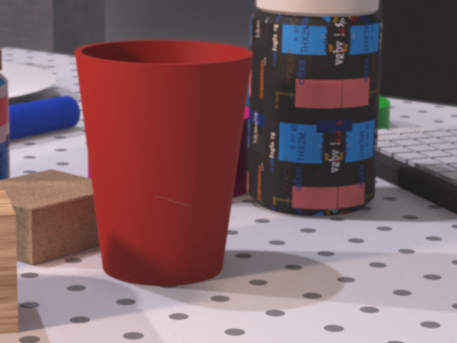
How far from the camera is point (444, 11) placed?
6.935 feet

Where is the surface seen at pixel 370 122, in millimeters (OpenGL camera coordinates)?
(84, 29, -735)

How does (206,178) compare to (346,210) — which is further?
(346,210)

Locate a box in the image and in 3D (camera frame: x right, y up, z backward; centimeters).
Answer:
[52, 214], at (-9.0, -2.2, -63.9)

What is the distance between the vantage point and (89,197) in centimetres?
65.7

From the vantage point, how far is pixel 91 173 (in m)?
0.613

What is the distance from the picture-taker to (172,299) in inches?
23.14

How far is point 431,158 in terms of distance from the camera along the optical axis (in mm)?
821

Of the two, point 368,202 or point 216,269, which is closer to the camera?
point 216,269

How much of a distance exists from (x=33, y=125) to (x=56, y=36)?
1.203 metres

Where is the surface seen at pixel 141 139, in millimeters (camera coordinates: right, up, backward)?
(-40, 15, -582)

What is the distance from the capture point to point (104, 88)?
582 mm

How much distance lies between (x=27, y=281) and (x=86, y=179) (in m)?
0.097

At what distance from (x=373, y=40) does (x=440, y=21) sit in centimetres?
142.1

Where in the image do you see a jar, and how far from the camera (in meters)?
(314, 105), 0.716 meters

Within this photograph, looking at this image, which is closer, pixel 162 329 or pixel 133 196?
pixel 162 329

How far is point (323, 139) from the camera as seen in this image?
0.720 meters

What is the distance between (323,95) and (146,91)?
16.8 centimetres

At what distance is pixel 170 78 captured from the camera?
0.571m
